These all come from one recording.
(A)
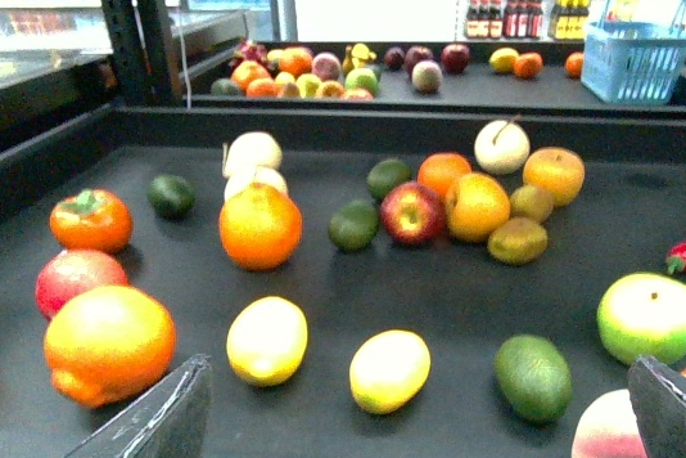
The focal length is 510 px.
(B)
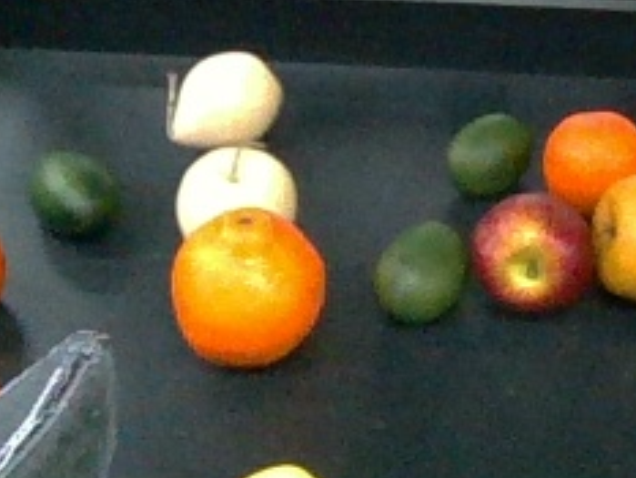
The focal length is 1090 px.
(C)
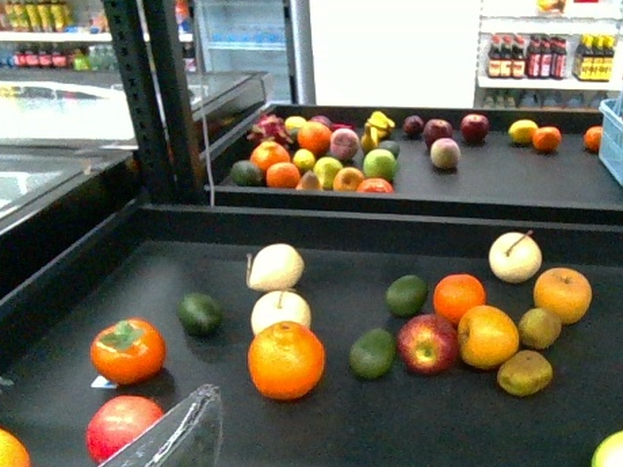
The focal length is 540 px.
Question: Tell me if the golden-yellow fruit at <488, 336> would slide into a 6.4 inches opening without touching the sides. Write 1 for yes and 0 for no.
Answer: 1

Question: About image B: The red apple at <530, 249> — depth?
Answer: The depth is 27.8 inches.

